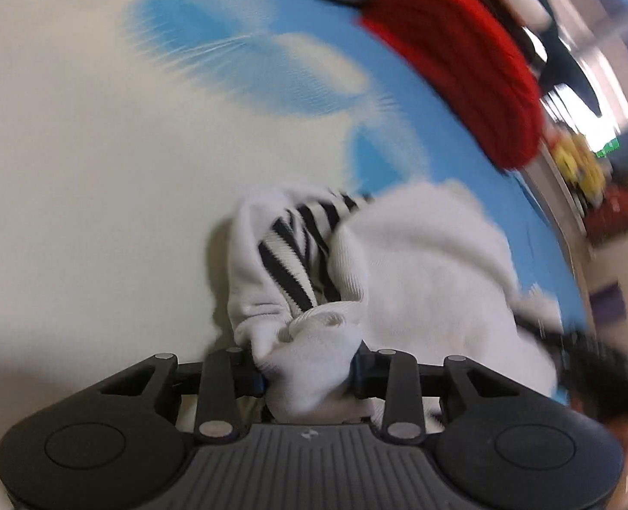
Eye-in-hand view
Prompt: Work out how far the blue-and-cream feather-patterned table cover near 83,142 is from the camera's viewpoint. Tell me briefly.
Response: It's roughly 159mm from the lens.

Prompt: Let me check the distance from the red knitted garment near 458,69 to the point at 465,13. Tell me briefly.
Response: That's roughly 153mm.

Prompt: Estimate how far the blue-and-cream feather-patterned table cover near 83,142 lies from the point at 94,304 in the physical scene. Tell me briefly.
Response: ~107mm

